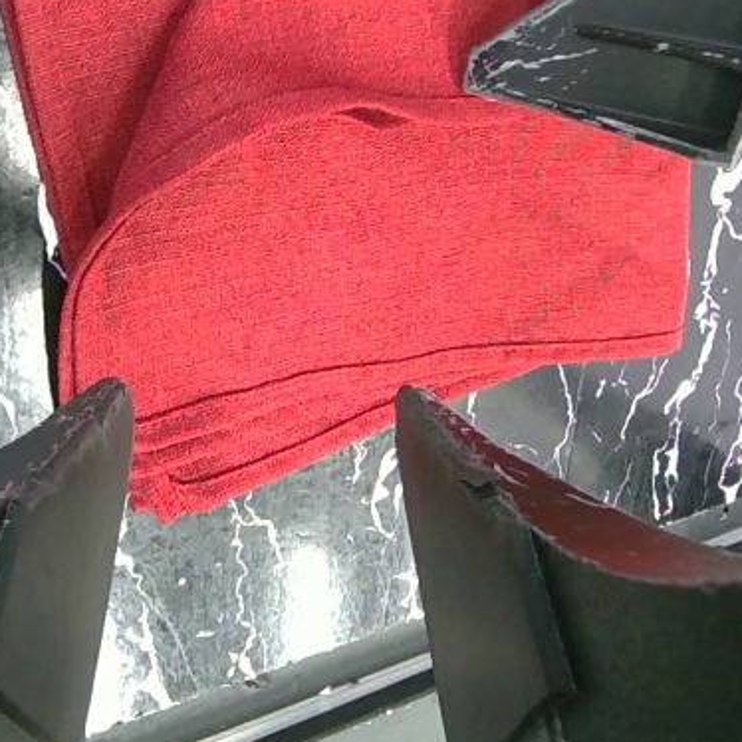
> How far should the hand move laterally to line up with the napkin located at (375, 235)?
A) right 3 cm
B) left 3 cm
A) right 3 cm
> how far forward along the gripper's pointing direction is the napkin relative to the finger tips
A) 10 cm
B) 7 cm
A) 10 cm
